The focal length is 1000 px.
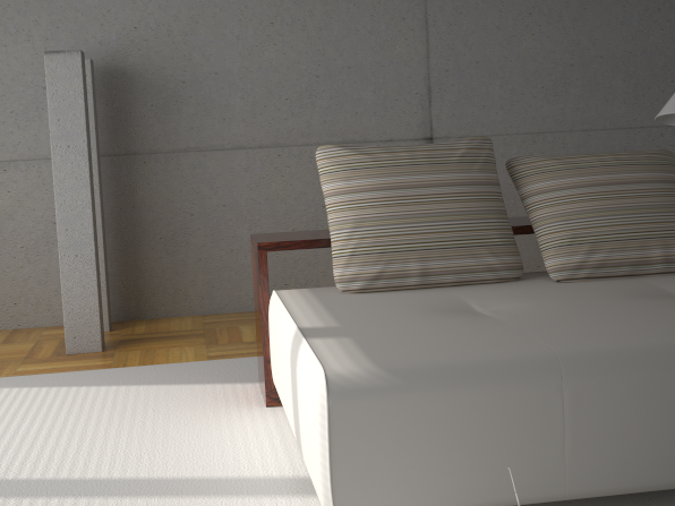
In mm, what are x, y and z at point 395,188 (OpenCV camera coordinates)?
(241, -268, 4144)

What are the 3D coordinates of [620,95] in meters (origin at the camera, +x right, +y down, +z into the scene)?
(1.96, -1.09, 6.95)

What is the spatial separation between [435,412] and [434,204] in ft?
4.88

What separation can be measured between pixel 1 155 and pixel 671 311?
14.8 feet

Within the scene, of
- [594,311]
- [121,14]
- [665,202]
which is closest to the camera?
[594,311]

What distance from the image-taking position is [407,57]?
6.68 meters

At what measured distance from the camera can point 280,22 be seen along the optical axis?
653 centimetres

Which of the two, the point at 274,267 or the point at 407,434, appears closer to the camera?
the point at 407,434

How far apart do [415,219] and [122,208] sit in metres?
2.97

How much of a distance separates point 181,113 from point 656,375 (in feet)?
14.1

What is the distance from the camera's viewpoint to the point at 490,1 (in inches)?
265

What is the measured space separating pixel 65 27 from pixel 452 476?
4.56m

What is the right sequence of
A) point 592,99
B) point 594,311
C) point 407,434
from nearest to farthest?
point 407,434, point 594,311, point 592,99

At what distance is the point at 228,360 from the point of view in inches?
208

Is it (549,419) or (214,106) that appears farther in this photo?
(214,106)

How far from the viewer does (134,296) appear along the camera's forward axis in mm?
6582

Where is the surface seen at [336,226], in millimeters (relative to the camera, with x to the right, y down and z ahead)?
(-3, -108, 4128)

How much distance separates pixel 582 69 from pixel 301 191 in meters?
2.12

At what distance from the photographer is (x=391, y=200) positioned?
4.11m

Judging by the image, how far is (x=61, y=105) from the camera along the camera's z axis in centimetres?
546

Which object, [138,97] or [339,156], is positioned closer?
[339,156]

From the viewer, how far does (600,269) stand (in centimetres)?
405

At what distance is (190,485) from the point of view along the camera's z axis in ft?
11.3
